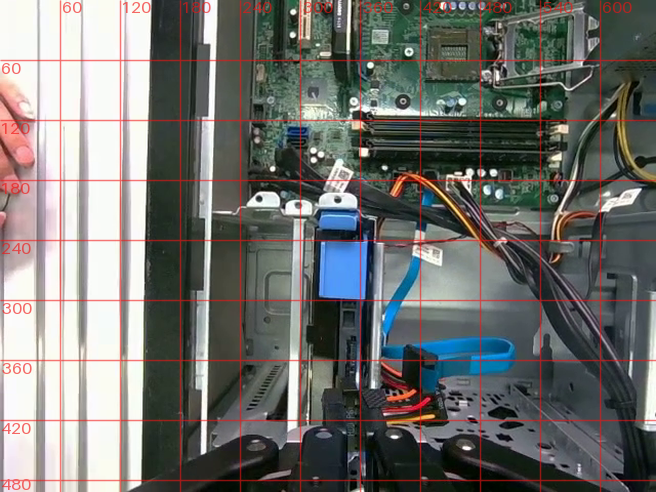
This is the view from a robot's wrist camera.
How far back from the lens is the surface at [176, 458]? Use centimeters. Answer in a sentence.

The surface at [176, 458] has a depth from the camera of 17.6 centimetres.

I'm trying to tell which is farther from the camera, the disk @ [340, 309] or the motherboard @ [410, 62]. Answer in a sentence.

Of the disk @ [340, 309] and the motherboard @ [410, 62], the one farther from the camera is the motherboard.

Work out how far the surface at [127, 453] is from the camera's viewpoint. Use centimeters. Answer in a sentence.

The depth of the surface at [127, 453] is 36.3 centimetres.

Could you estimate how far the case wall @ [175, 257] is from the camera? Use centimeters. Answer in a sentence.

Seen from the camera, the case wall @ [175, 257] lies at a depth of 17.4 centimetres.

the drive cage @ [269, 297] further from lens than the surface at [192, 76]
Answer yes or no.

yes

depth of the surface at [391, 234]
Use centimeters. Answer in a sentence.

The surface at [391, 234] has a depth from the camera of 28.7 centimetres.

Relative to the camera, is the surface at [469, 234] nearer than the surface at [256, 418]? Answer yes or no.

no

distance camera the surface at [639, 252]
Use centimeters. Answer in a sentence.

From the look of it, the surface at [639, 252] is 22.9 centimetres from the camera.

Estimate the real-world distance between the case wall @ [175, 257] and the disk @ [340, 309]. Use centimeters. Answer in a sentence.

The actual distance between the case wall @ [175, 257] and the disk @ [340, 309] is close to 7.8 centimetres.

